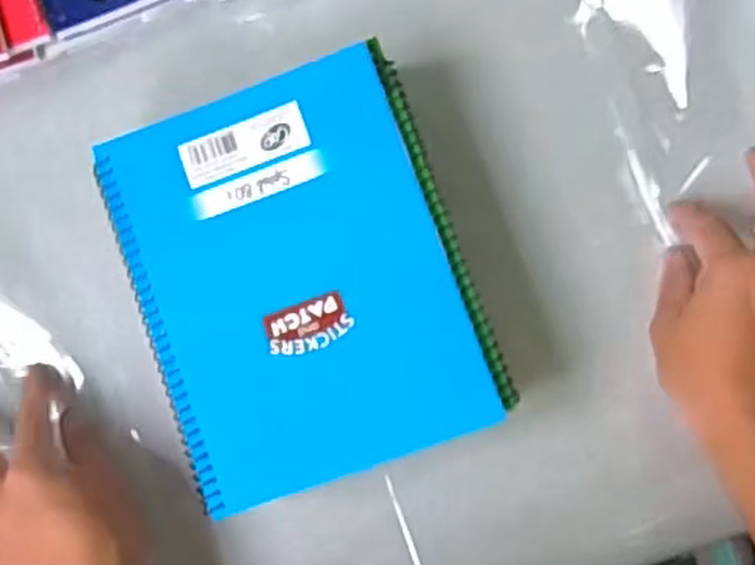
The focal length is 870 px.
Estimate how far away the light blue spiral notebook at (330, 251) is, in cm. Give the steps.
Opposite edges: (224, 96), (366, 475)
Physical size ≈ 19.8 cm
Size in the image = √((366 - 224)² + (475 - 96)²) = 405 px
Depth = focal length × physical size / size in the image = 870 × 19.8 / 405 = 42.5 cm
